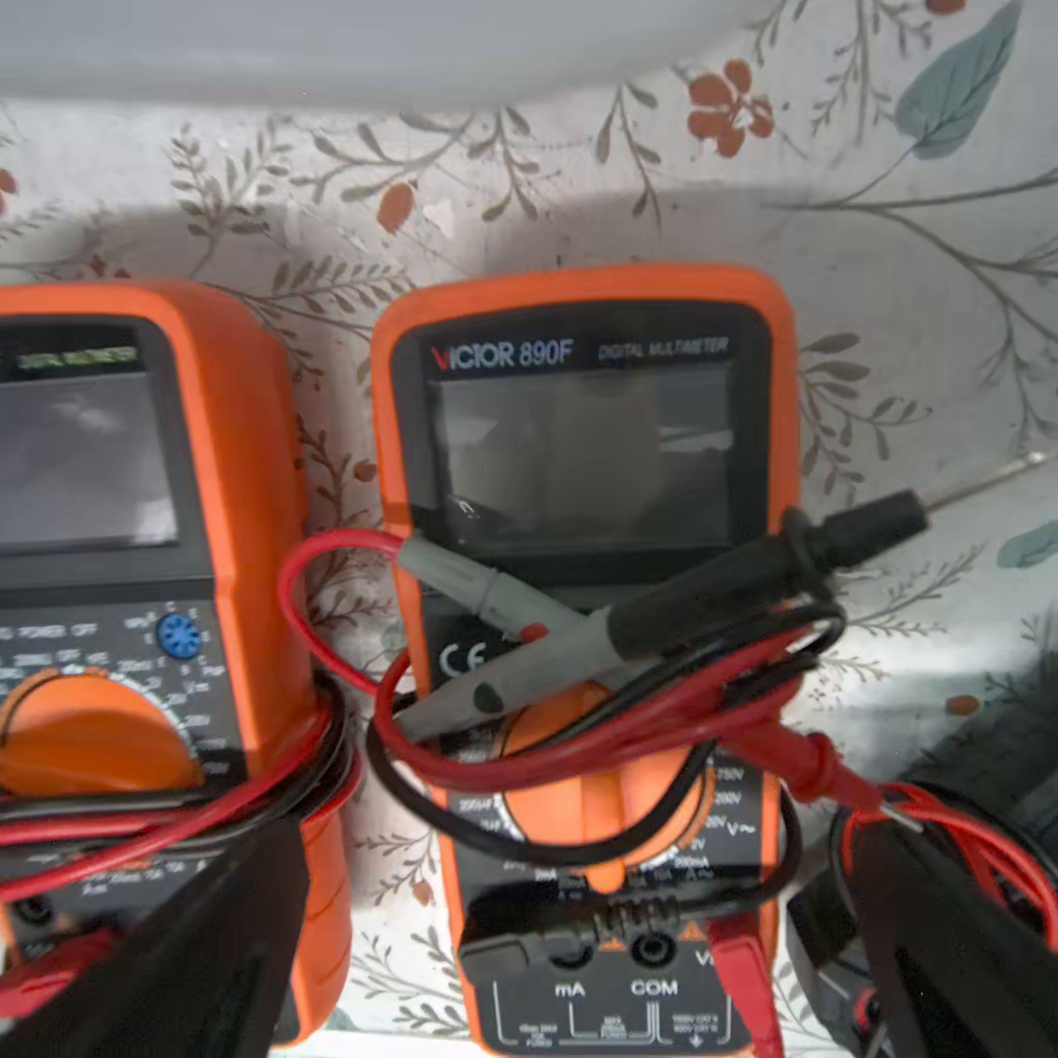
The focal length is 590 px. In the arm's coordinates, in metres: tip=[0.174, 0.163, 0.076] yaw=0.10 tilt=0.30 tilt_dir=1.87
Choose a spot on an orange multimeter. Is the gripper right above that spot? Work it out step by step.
Orange multimeter: at (67, 428)
Where the gripper would land: (595, 785)
Gap right in the image: about -0.109 m
Gap up in the image: about 0.061 m
Image right, in the arm's axes = (cos(yaw), sin(yaw)) = (cos(0.10), sin(0.10)) = (0.995, 0.100)
Image up, in the arm's axes = (-sin(yaw), cos(yaw)) = (-0.100, 0.995)
Move = gap right * image right + gap up * image up = -0.109 * (0.995, 0.100) + 0.061 * (-0.100, 0.995) = (-0.115, 0.050) m
New position = tip + move = (0.174, 0.163) + (-0.115, 0.050) = (0.059, 0.213) m
Length of the move = sqrt((-0.115)^2 + 0.050^2) = 0.125 m
Lined up (within 0.02 m)? 0.125 >= 0.02, so no
